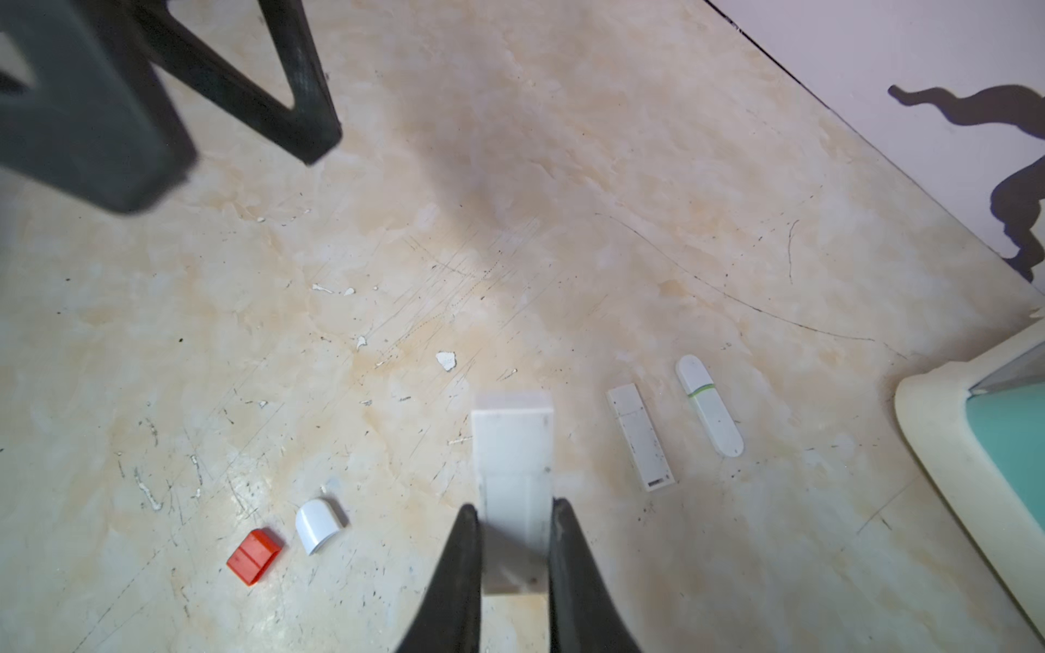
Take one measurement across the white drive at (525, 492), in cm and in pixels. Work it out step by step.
Actual span ~ 1.7 cm
Edge pixels: (479, 494), (552, 492)
Apparent span = sqrt((552 - 479)**2 + (494 - 492)**2) = 73 px
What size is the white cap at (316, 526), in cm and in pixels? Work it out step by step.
Actual span ~ 2.0 cm
Edge pixels: (304, 503), (324, 540)
Apparent span = sqrt((324 - 304)**2 + (540 - 503)**2) = 42 px
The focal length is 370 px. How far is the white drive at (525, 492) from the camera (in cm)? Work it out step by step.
Depth = focal length * actual span / apparent span = 370 * 1.7 / 73 = 8.6 cm
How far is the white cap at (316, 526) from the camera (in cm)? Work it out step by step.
Depth = focal length * actual span / apparent span = 370 * 2.0 / 42 = 17.6 cm
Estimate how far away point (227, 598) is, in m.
0.177
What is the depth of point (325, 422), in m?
0.212
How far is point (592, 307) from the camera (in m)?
0.256
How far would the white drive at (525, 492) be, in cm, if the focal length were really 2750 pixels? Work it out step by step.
Depth = focal length * actual span / apparent span = 2750 * 1.7 / 73 = 64.0 cm
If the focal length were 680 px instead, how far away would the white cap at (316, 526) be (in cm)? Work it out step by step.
Depth = focal length * actual span / apparent span = 680 * 2.0 / 42 = 32.4 cm
